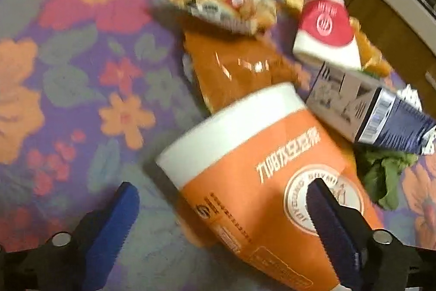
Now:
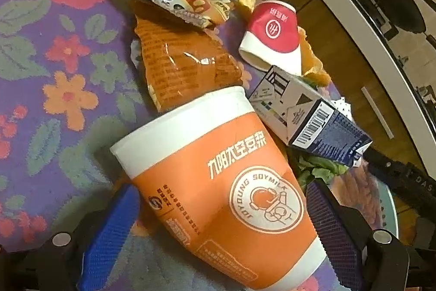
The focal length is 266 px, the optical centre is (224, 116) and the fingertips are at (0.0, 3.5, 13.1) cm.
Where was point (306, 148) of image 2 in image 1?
[373, 142]
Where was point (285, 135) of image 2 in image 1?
[350, 132]
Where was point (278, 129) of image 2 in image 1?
[341, 126]
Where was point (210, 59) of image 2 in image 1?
[264, 63]
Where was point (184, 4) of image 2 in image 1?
[231, 12]
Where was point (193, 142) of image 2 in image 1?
[240, 145]
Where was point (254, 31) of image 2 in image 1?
[305, 30]
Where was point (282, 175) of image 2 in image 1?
[341, 172]
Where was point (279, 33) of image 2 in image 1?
[331, 28]
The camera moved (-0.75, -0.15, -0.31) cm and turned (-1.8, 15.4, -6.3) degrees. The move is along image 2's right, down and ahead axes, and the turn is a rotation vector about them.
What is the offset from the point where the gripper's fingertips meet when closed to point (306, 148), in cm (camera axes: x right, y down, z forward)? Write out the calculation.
In image 1: (373, 142)
Lens distortion: too large to triangulate
Estimated depth ≈ 17.8 cm
Right of the camera ≈ 5.7 cm
Down from the camera ≈ 2.2 cm
Offset = (right, down, depth) - fingertips = (5.7, 2.2, 17.8) - (0.0, 3.5, 13.1) = (5.7, -1.3, 4.7) cm
Is that point where the fingertips would close? no
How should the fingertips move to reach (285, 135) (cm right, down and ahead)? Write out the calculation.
In image 1: (350, 132)
Lens distortion: too large to triangulate
Estimated depth ≈ 17.0 cm
Right of the camera = (x - centre x) * depth / focal length = (285 - 224) * 17.0 / 266 = 3.9 cm
Down from the camera = (y - centre y) * depth / focal length = (135 - 116) * 17.0 / 266 = 1.2 cm
Offset = (right, down, depth) - fingertips = (3.9, 1.2, 17.0) - (0.0, 3.5, 13.1) = (3.9, -2.3, 3.9) cm
Is that point where the fingertips would close? no
